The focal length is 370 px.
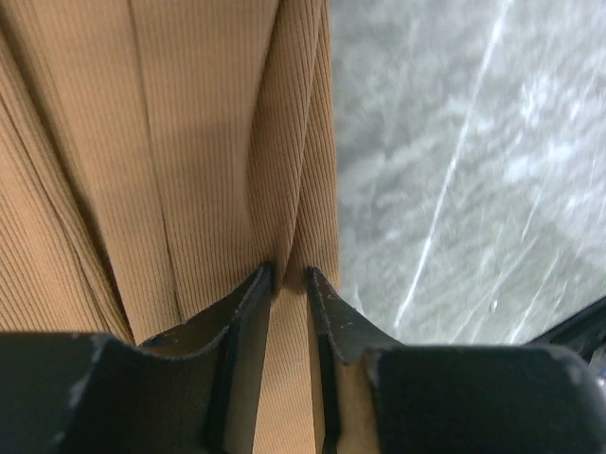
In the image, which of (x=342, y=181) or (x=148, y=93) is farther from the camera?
(x=342, y=181)

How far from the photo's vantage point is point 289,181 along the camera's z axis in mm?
133

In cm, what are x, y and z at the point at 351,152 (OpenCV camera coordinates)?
(1.9, -3.0, 14.4)

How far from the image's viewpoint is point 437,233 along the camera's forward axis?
0.188 m

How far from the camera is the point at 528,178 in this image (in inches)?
7.75

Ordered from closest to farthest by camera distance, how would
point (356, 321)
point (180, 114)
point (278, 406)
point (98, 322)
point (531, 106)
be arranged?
point (356, 321)
point (180, 114)
point (98, 322)
point (531, 106)
point (278, 406)

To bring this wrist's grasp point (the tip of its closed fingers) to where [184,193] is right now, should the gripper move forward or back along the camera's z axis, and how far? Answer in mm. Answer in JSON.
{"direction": "back", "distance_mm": 24}

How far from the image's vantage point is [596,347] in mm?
342

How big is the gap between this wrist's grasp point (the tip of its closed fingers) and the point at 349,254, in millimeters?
35

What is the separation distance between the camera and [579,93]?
182 millimetres

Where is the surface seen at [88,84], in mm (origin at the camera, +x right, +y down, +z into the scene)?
(-60, -41, 103)

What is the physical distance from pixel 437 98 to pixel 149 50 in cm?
10.8

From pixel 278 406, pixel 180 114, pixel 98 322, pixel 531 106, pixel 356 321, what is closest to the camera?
pixel 356 321

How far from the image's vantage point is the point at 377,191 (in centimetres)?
15.8

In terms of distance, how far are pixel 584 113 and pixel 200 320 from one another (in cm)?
21.6

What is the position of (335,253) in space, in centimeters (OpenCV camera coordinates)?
(1.5, 1.0, 16.1)

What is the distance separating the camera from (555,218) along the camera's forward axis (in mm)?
227

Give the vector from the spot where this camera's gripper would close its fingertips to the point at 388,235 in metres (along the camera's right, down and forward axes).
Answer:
(0.047, -0.015, 0.025)

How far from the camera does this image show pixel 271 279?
0.147 meters

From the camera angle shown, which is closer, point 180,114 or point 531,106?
point 180,114

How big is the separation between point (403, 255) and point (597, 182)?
0.476ft

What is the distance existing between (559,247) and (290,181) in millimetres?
211

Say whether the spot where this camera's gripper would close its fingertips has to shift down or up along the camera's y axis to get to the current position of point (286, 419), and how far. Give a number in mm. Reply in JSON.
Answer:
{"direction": "down", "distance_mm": 88}

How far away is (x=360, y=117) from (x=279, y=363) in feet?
0.394

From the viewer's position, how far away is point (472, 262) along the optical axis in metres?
0.213

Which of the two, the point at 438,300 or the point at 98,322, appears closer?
the point at 98,322

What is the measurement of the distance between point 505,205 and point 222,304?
0.169 metres
